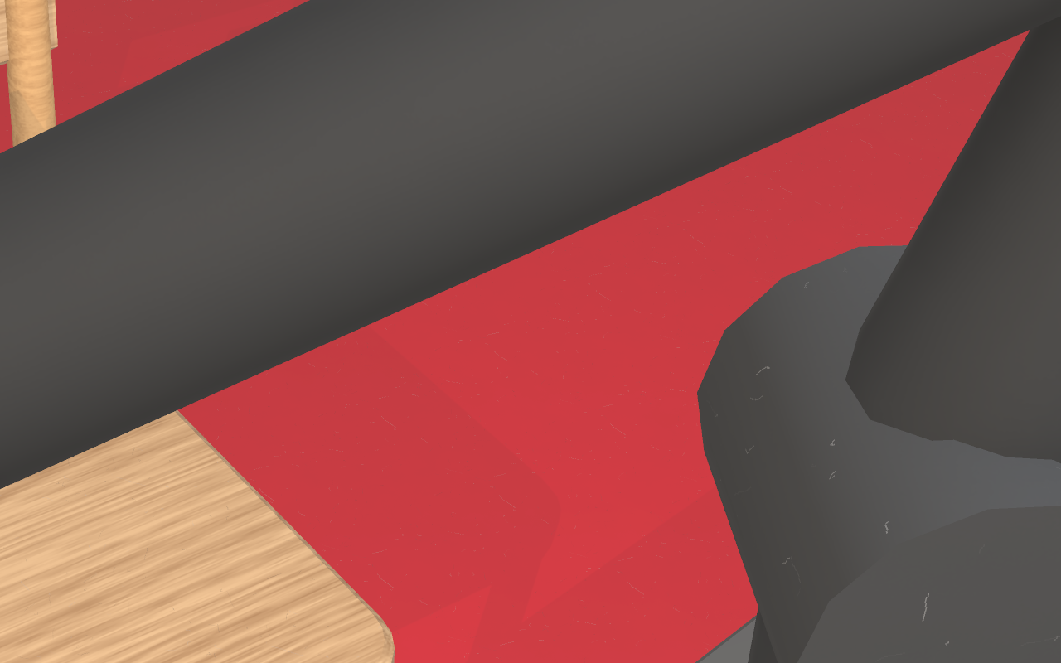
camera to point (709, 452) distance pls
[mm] About 448mm
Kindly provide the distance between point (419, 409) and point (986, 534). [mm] About 1837mm
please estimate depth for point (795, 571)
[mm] About 391mm
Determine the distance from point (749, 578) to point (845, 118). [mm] About 2348mm
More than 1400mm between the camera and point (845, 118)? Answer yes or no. Yes
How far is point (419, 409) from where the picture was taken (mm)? About 2200mm
